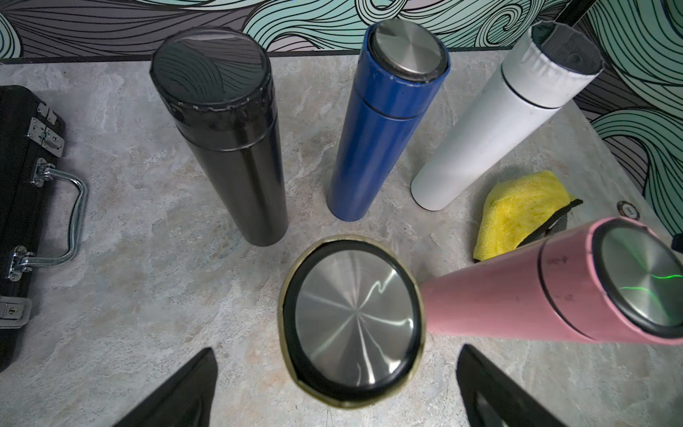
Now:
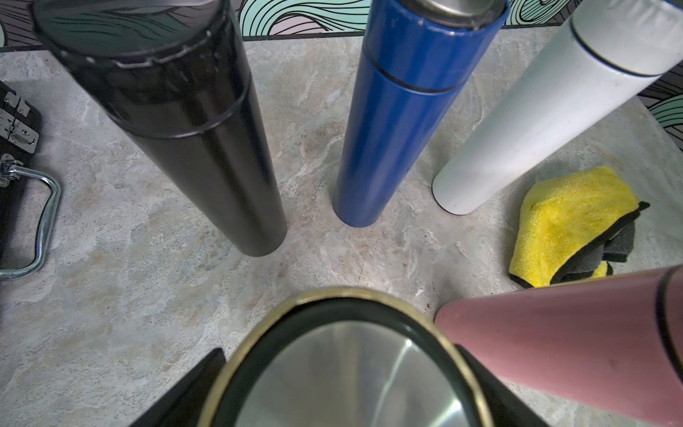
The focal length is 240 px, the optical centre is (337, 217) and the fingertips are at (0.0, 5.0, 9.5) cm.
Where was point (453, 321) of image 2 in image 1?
[428, 294]
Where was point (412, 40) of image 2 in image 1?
[386, 87]
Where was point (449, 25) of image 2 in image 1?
[409, 80]
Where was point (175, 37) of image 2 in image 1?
[243, 92]
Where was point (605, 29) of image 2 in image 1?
[520, 76]
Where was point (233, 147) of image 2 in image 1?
[260, 158]
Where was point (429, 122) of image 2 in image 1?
[402, 139]
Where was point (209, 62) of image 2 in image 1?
[259, 105]
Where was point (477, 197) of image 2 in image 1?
[446, 195]
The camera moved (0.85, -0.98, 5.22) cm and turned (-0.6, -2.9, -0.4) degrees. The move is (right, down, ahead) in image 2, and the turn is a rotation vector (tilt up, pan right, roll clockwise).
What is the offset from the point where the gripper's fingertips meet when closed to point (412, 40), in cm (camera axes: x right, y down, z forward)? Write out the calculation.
Match in image 1: (386, 87)
Lens distortion: small
Without the rotation = (386, 87) rotated by (0.6, 2.9, 0.4) degrees = (400, 83)
Parallax in y = 83 - 40 = 43 px
Pixels from centre = 83 - 217 = -134 px
Depth = (focal length · move down - pixels from centre · move ahead) / parallax = (240 · (-0.98) - (-134) · 5.22) / 43 = (-235.2 - (-699.48)) / 43 = 464.28 / 43 = 10.8 cm
Right of the camera ≈ 3.4 cm
Down from the camera ≈ -7.5 cm
From the fingertips = (right, down, depth) - fingertips = (3.4, -7.5, 10.8) - (0.0, 5.0, 9.5) = (3.4, -12.5, 1.3) cm
Between the fingers? no
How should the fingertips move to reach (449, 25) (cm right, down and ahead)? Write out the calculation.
Match in image 1: (409, 80)
Lens distortion: small
Without the rotation = (409, 80) rotated by (0.6, 2.9, 0.4) degrees = (424, 75)
Parallax in y = 75 - 25 = 50 px
Pixels from centre = 75 - 217 = -142 px
Depth = (focal length · move down - pixels from centre · move ahead) / parallax = (240 · (-0.98) - (-142) · 5.22) / 50 = (-235.2 - (-741.24)) / 50 = 506.04 / 50 = 10.1 cm
Right of the camera ≈ 4.7 cm
Down from the camera ≈ -7.6 cm
From the fingertips = (right, down, depth) - fingertips = (4.7, -7.6, 10.1) - (0.0, 5.0, 9.5) = (4.7, -12.6, 0.6) cm
Between the fingers? no
